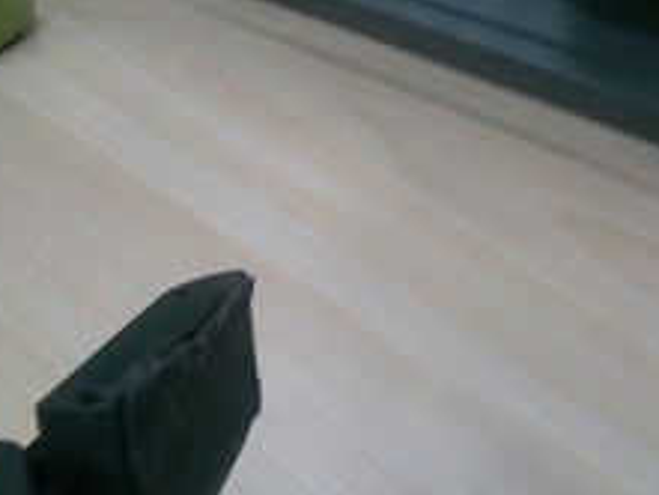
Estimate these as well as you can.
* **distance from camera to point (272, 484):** 140 millimetres
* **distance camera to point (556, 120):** 216 millimetres
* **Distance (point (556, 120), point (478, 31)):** 46 millimetres
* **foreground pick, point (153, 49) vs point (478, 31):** point (478, 31)
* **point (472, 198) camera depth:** 194 millimetres
